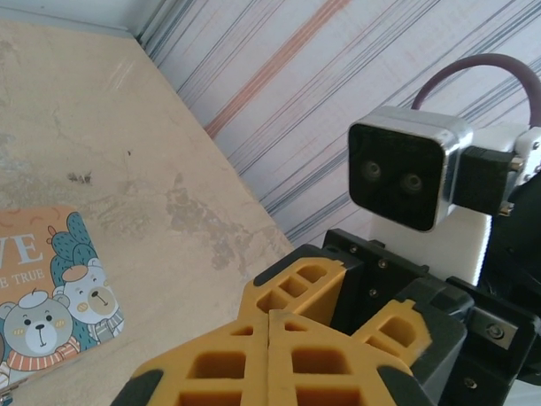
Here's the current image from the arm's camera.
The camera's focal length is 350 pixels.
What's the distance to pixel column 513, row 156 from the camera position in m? 0.120
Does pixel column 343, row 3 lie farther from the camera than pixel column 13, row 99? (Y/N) Y
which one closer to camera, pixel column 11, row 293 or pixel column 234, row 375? pixel column 234, row 375
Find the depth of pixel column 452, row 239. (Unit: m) 0.149
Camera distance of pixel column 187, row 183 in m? 0.573
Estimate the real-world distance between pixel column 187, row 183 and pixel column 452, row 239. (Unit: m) 0.479
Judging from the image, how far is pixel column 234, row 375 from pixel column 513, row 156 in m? 0.116
